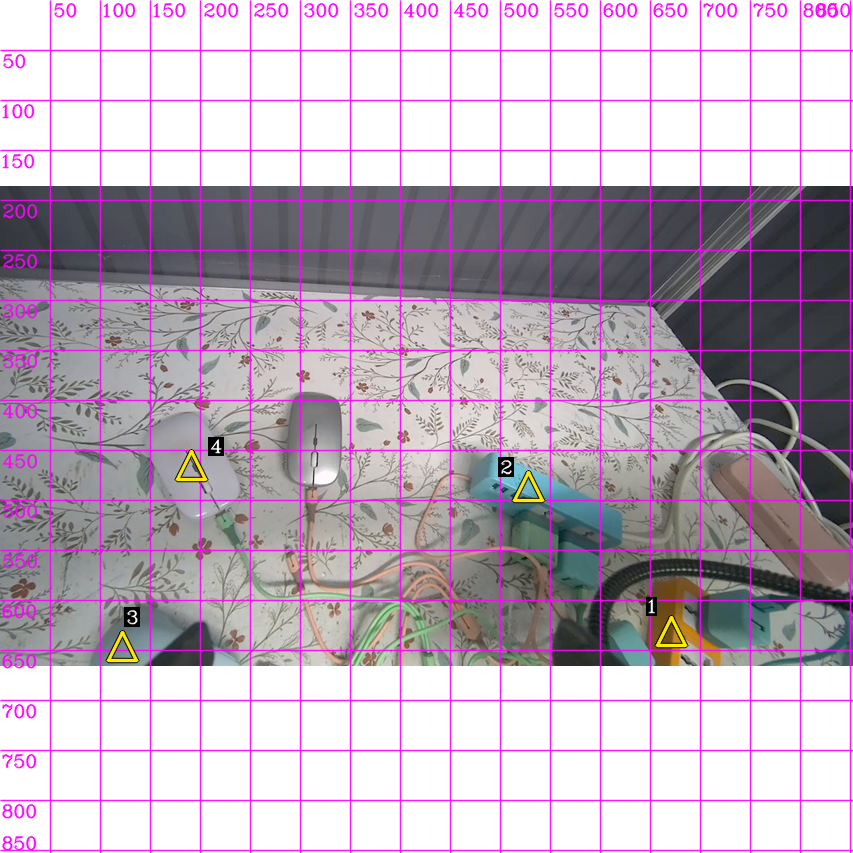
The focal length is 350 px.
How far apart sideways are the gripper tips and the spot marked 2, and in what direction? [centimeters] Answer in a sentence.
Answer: The lateral shift required before the jaws line up with the spot marked 2 is 15.2 cm to the right.
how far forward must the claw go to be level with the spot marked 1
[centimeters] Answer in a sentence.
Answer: Looking down the gripper's axis, the fingertips are behind the spot marked 1 by 16.1 cm.
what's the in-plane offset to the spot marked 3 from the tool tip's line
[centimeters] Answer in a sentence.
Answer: Centering the claw on the spot marked 3 means moving it 18.5 cm to the left and 14.7 cm down.
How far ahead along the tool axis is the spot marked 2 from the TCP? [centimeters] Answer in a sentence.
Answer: In the pointing direction, the distance still to close between the jaws and the spot marked 2 is 23.5 cm.
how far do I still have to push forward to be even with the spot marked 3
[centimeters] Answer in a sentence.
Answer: Along where the gripper points, the separation between its tips and the spot marked 3 is 9.7 cm.
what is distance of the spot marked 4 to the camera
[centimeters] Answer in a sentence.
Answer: The spot marked 4 is at a depth of 31.9 cm.
